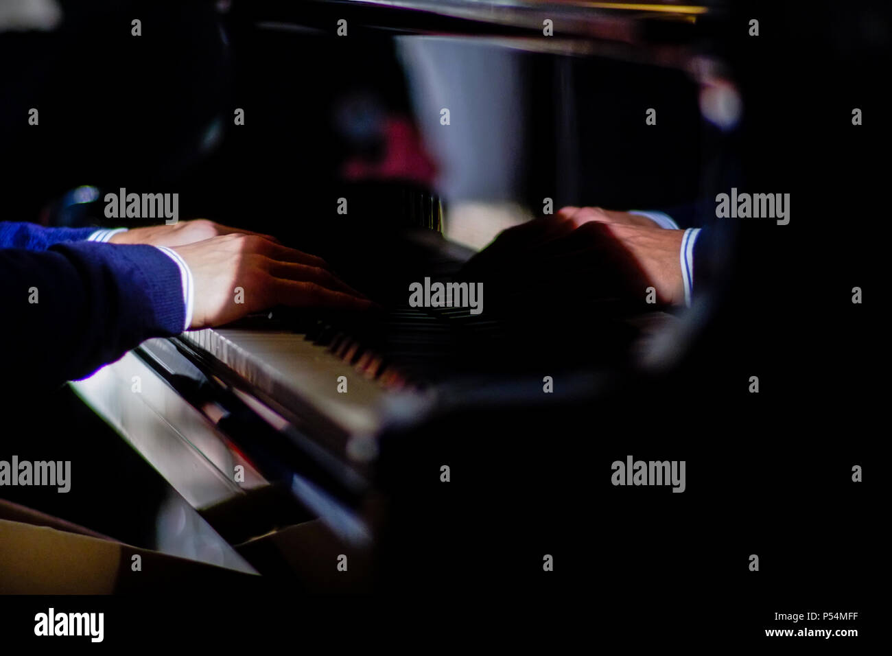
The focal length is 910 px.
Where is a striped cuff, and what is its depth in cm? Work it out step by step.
Position in the image: (186, 282)
Edge pixels: (173, 250), (191, 325)
Apparent size = √((191 - 173)² + (325 - 250)²) = 77 px
Real size ≈ 7.5 cm
Distance from the camera = focal length × real size / apparent size = 910 × 7.5 / 77 = 88.6 cm
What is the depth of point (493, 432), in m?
0.70
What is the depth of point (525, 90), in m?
1.11
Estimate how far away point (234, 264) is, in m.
0.92
